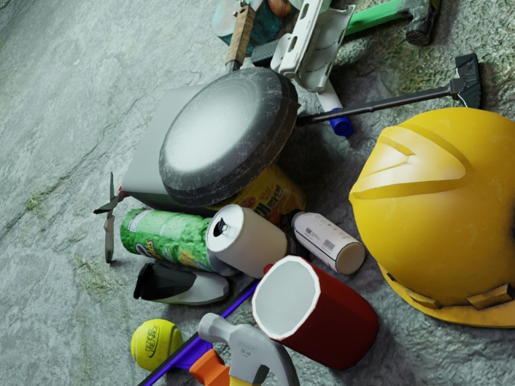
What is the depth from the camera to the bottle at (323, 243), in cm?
75.6
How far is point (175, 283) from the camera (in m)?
0.856
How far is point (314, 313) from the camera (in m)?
0.643
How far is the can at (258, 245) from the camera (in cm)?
75.9
